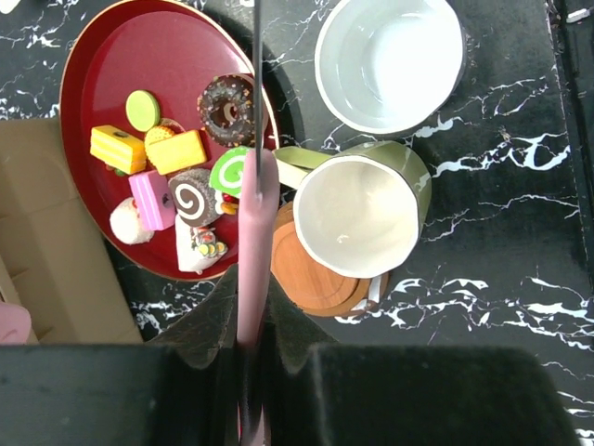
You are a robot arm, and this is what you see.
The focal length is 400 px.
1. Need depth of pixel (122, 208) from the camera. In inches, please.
Approximately 18.4in.
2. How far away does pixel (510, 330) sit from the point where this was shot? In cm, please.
About 36.2cm.
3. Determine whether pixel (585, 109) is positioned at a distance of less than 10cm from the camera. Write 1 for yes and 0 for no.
0
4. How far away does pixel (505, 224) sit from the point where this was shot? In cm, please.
Estimated at 33.7cm.
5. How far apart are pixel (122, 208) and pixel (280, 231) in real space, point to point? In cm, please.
It's about 21.8cm.
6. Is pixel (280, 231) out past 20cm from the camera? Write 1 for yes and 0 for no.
1
